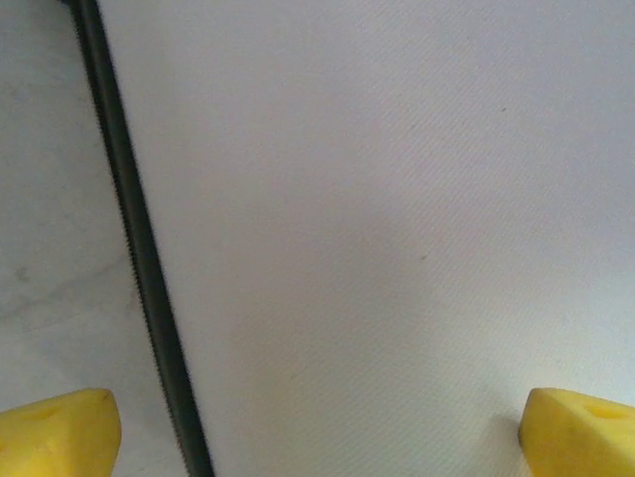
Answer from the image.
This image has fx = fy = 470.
Q1. What's the distance to point x=57, y=191 from the camera position? (Unit: inches) Leave out the unit.
A1. 10.6

Q2. What's the distance to point x=434, y=212 from the camera position? (Unit: inches) Leave out the unit.
A2. 4.1

Q3. What's the distance to point x=520, y=185 from the camera position? (Unit: inches) Leave out the unit.
A3. 4.4

Q4. What's the distance to point x=579, y=92 from the camera position? (Unit: inches) Leave out the unit.
A4. 4.8

Q5. What's the distance to point x=455, y=183 from the camera position? (Unit: inches) Leave out the unit.
A5. 4.2

